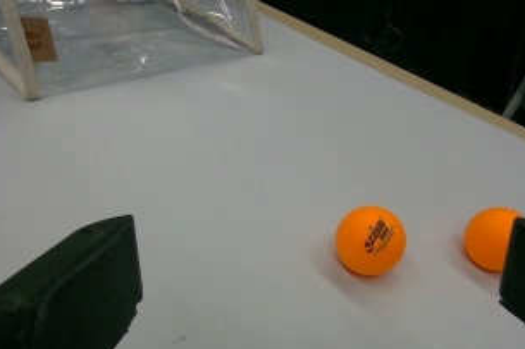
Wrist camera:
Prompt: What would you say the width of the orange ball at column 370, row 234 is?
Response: 3.7 centimetres

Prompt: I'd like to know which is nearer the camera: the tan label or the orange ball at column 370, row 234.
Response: The orange ball

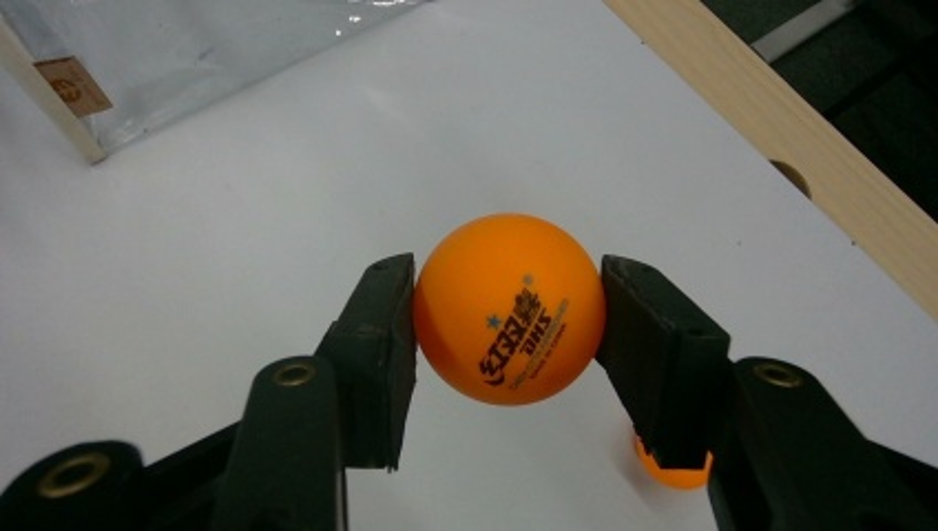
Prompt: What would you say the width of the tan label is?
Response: 1.8 centimetres

